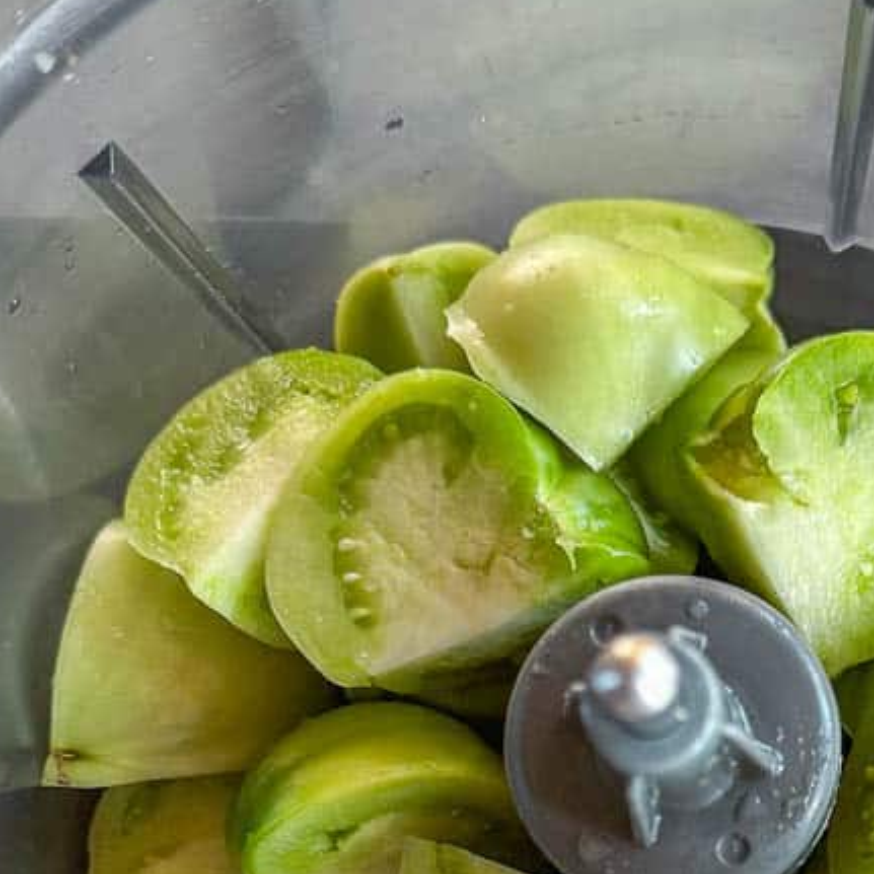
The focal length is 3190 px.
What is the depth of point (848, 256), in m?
0.39
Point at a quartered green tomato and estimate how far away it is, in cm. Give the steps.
Pixel: (434, 532)
Opposite edges: (264, 576), (615, 493)
Size in the image = sqrt((615 - 264)**2 + (576 - 493)**2) = 361 px
Actual size ~ 3.7 cm
Distance = focal length * actual size / size in the image = 3190 * 3.7 / 361 = 32.7 cm
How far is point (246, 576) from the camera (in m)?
0.34
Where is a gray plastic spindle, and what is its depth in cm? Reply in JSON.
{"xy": [672, 747], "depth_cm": 30.2}
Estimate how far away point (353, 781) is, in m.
0.33
